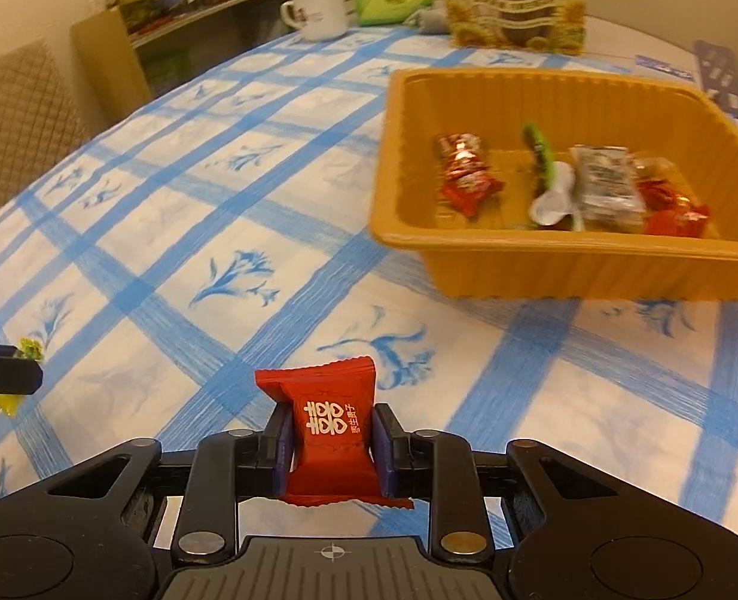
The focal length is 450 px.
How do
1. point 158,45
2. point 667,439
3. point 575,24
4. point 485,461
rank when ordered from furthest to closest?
1. point 158,45
2. point 575,24
3. point 667,439
4. point 485,461

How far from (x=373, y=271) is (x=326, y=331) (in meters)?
0.050

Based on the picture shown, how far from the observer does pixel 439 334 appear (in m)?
0.235

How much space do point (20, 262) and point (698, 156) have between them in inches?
24.85

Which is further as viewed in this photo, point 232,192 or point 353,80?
point 353,80

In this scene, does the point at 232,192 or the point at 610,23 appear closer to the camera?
the point at 232,192

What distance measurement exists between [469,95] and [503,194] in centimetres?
8.8

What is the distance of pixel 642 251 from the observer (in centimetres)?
17.1

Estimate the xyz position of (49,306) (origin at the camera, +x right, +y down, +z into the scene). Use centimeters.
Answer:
(-25.8, 0.4, 29.6)

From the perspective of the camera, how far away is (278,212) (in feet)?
1.068

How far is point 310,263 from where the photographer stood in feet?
0.931

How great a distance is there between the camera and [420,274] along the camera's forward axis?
266mm

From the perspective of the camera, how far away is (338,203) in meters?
0.324

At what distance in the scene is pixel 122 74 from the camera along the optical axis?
92.4 centimetres

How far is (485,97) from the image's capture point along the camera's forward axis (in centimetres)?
32.2

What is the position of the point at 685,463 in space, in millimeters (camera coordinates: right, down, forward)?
(153, 77, 164)

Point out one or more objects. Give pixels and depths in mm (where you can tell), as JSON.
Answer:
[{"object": "orange tray", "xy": [591, 261]}, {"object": "red candy", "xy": [331, 432], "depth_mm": 123}]

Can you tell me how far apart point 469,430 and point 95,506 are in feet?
0.555
